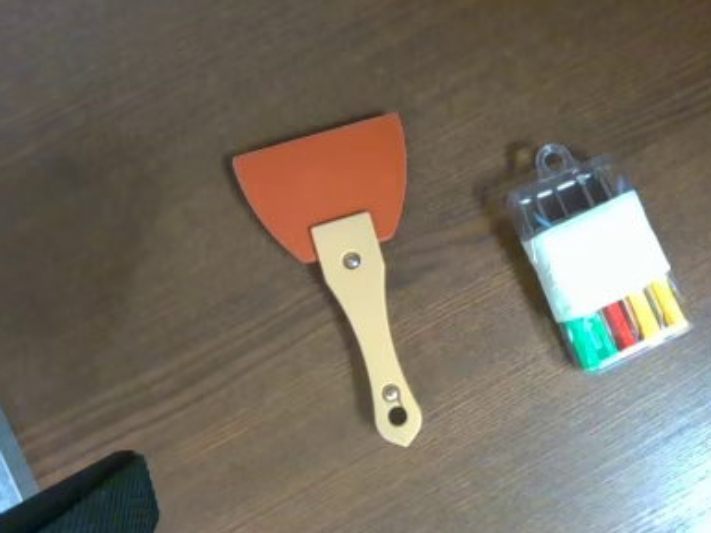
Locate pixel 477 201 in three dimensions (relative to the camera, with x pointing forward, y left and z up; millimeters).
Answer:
(352, -73, 39)

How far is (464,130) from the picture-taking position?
360mm

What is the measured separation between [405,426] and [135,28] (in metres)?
0.292

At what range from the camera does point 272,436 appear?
0.343 meters

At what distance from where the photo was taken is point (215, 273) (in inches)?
14.17

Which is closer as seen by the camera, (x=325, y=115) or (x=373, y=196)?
(x=373, y=196)

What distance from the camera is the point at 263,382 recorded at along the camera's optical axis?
1.142 ft

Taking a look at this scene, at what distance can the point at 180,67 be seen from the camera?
38.2 cm

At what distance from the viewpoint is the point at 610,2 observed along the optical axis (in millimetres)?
364

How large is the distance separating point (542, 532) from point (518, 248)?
16.1 cm

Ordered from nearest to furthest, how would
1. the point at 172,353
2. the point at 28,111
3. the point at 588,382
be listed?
1. the point at 588,382
2. the point at 172,353
3. the point at 28,111

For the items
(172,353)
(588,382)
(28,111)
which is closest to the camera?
(588,382)

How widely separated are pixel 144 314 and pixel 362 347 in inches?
5.04

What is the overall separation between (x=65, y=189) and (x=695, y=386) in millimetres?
387

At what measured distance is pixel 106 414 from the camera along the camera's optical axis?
35.4cm

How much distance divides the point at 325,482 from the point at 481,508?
8.7 centimetres

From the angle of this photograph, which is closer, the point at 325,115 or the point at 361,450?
the point at 361,450

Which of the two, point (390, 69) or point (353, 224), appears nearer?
point (353, 224)

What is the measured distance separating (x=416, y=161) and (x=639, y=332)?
0.163 metres

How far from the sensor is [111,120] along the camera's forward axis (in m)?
0.380

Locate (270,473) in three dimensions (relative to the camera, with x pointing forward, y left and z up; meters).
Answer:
(0.340, 0.046, -0.114)

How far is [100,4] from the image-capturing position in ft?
1.289

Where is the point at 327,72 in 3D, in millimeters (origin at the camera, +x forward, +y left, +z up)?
(373, 16, 119)
